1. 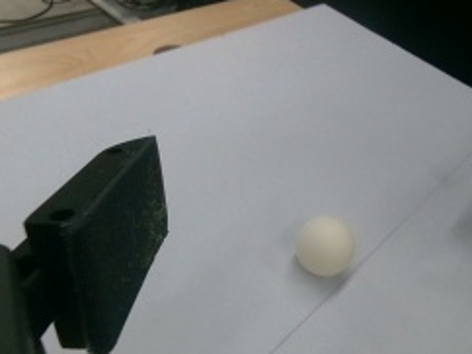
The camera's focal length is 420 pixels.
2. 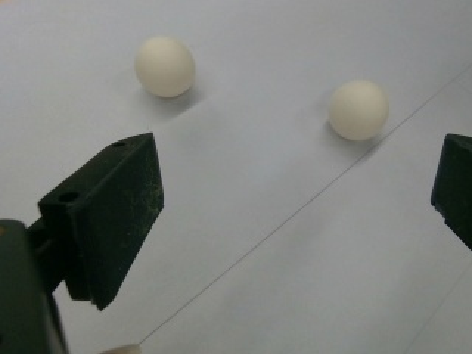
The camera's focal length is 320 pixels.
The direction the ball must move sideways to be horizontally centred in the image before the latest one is left.
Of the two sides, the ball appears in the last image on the left.
